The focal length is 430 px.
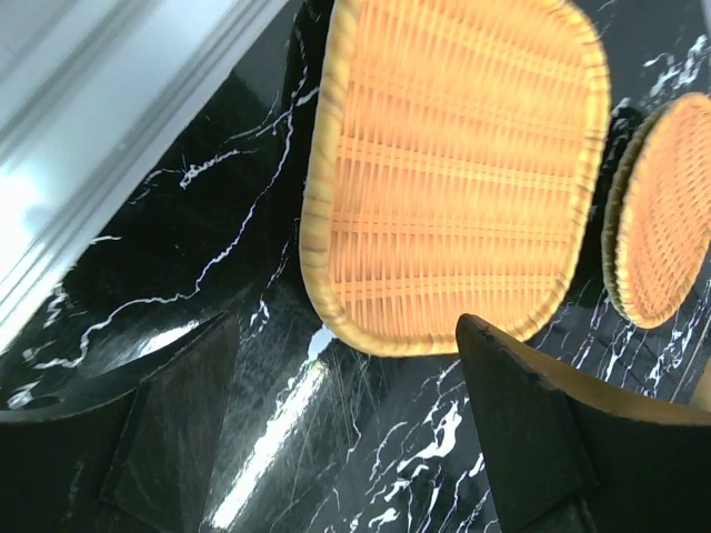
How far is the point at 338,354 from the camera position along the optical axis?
0.228m

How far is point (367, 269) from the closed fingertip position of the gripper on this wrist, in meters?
0.061

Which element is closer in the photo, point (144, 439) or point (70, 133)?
point (144, 439)

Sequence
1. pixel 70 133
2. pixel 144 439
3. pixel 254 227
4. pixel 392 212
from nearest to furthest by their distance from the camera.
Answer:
pixel 144 439 < pixel 70 133 < pixel 254 227 < pixel 392 212

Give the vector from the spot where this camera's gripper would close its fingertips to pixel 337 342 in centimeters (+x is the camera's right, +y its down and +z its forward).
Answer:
(-0.9, 1.8, 7.7)

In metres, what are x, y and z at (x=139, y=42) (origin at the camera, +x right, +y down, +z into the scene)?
(-0.080, -0.083, 0.157)

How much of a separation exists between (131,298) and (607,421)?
164 millimetres

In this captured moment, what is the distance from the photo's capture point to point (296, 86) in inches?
7.39

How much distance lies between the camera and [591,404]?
0.242ft

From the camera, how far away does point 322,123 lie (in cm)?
17.2

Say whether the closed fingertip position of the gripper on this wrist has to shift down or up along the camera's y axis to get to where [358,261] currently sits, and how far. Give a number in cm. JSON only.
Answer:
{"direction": "up", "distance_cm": 2.4}

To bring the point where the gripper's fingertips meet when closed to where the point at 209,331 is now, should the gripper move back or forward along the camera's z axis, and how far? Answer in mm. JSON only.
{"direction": "back", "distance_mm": 27}

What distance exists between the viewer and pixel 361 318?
0.675 feet

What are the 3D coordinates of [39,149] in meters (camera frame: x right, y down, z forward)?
(-0.109, -0.042, 0.147)

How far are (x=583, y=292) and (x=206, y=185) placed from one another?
30.2 cm

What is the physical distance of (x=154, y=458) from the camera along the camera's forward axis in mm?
85

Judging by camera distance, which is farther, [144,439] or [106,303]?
[106,303]

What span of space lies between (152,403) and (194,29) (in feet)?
0.478

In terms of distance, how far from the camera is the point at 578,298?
0.342m

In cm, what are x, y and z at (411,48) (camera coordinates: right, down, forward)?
(2.5, -10.2, 19.6)

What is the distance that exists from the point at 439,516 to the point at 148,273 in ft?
0.845

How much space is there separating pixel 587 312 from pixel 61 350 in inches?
14.06

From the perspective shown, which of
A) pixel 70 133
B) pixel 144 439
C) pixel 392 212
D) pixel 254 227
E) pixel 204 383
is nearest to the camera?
pixel 144 439

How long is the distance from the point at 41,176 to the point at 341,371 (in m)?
0.157

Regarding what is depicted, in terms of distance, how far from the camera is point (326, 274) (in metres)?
0.185

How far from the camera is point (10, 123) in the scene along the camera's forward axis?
5.58 inches

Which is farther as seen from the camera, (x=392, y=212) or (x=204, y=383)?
(x=392, y=212)
